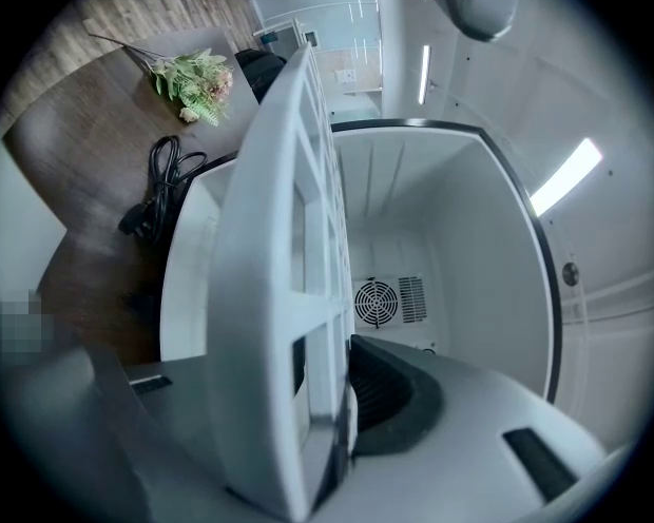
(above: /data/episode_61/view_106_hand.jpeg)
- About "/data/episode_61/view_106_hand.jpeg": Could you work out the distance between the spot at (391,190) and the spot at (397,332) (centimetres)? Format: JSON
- {"result_cm": 25.2}
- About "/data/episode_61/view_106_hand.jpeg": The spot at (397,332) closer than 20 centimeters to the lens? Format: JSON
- {"result": false}
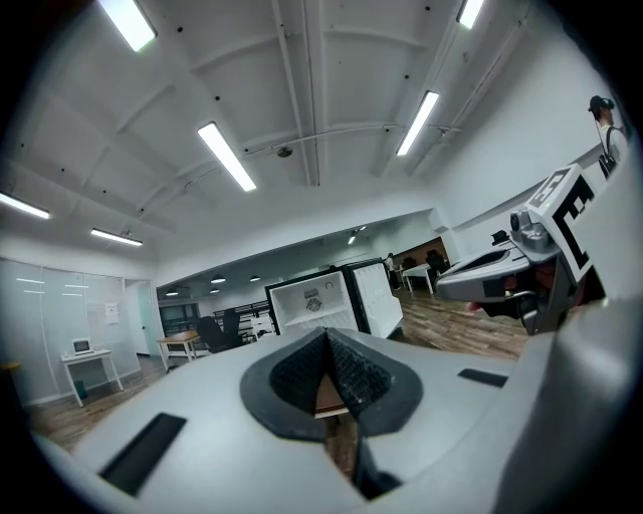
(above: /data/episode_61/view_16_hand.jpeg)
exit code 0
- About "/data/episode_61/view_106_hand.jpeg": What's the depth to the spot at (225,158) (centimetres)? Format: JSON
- {"result_cm": 17.9}
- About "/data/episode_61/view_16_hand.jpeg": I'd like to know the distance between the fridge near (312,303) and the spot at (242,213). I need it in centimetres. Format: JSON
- {"result_cm": 319.0}
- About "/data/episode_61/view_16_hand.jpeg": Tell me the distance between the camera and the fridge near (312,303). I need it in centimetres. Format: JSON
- {"result_cm": 89.7}
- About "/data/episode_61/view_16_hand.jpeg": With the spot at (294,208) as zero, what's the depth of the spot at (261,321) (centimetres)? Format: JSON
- {"result_cm": -79.2}
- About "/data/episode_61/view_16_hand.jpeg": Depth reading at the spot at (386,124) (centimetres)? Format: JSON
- {"result_cm": 172.8}
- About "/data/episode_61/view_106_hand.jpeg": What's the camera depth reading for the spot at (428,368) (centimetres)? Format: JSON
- {"result_cm": 4.8}
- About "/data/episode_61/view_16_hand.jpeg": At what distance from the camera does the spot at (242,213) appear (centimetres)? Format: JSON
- {"result_cm": 321.5}
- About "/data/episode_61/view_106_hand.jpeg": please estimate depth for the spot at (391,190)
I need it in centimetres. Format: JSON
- {"result_cm": 23.3}
